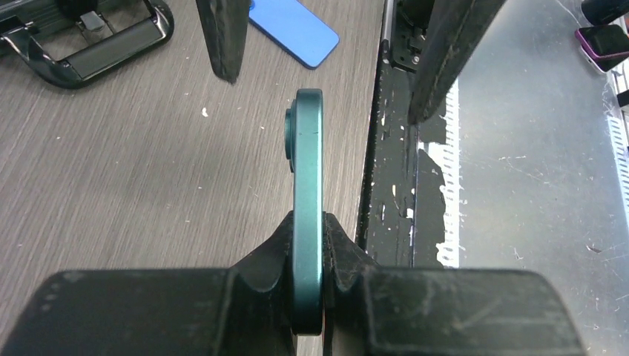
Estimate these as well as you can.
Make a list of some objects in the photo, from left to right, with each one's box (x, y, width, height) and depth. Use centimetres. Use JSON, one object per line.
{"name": "black tool case", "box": [0, 0, 174, 89], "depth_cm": 26.5}
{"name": "blue smartphone", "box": [249, 0, 91, 69], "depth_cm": 40.5}
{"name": "black smartphone", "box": [575, 24, 54, 38], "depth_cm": 63.0}

